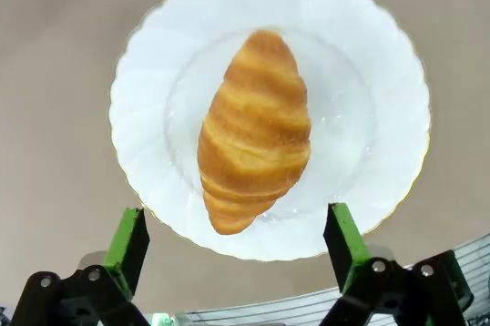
**Question:** Teleop here, how wide is the golden-brown croissant so I can set the jaws (centimetres)? Just the number.
**Answer:** 6.4

**Question:** From where this photo was taken, how far away is the white scalloped plate (centimetres)? Just the number.
**Answer:** 19.2

